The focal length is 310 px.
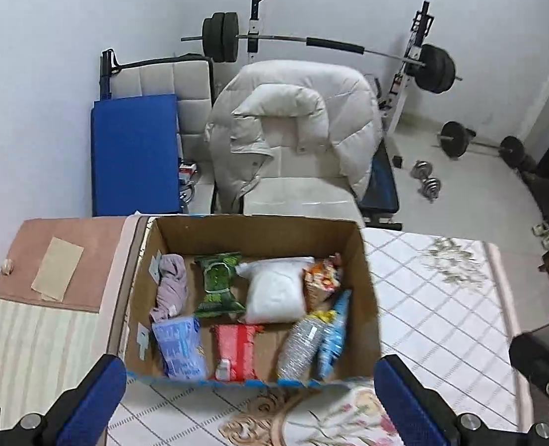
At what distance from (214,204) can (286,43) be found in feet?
4.312

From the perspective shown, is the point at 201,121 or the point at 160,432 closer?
the point at 160,432

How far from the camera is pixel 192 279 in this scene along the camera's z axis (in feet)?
1.626

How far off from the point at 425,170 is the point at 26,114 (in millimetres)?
1948

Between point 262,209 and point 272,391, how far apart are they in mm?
664

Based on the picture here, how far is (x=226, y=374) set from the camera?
0.376m

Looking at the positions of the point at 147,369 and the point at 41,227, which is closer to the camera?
the point at 147,369

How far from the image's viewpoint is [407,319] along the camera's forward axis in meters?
0.488

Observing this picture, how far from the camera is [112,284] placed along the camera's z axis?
48.4 cm

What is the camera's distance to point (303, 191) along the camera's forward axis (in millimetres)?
1058

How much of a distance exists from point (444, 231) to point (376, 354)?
4.777 feet

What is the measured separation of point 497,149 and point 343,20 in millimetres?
1834

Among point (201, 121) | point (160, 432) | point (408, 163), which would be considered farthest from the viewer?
point (408, 163)

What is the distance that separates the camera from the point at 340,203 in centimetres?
104.1

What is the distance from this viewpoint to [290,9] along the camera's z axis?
153.7 cm

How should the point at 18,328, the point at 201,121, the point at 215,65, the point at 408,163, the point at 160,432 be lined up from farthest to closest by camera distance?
the point at 408,163, the point at 215,65, the point at 201,121, the point at 18,328, the point at 160,432

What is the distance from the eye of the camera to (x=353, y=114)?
2.976ft

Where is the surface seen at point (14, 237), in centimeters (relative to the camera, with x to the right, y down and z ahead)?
(-60.2, 0.8, 51.7)

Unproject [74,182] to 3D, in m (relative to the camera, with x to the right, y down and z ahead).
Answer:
(-0.601, -0.146, 0.777)

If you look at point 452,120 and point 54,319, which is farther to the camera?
point 452,120

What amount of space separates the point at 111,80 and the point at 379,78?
1.724 meters

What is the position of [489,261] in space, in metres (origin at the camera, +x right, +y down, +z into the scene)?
(0.512, 0.069, 0.584)

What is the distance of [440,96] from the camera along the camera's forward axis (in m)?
1.975
